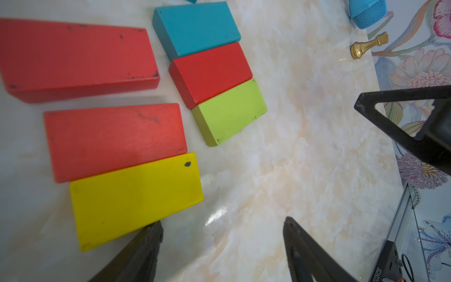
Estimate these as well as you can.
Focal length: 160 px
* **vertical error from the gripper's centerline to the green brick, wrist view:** Up 5.3 cm
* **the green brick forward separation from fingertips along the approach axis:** 3.8 cm
